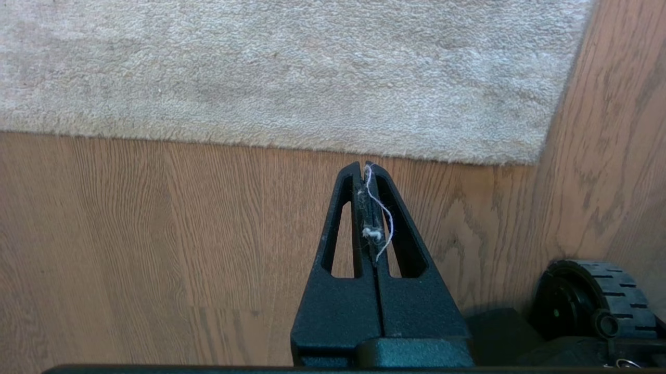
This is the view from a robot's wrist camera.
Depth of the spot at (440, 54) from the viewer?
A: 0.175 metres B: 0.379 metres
B
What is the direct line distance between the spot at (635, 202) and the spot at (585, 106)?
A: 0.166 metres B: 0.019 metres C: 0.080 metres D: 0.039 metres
A
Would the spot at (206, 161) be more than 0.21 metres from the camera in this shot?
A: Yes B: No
A
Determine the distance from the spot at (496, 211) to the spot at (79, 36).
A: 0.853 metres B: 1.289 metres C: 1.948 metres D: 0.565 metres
D
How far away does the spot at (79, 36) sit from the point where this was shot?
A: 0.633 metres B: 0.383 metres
B
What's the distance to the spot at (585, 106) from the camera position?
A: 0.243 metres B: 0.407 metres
B
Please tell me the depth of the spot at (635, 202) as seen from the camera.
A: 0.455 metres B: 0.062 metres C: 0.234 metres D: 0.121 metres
A
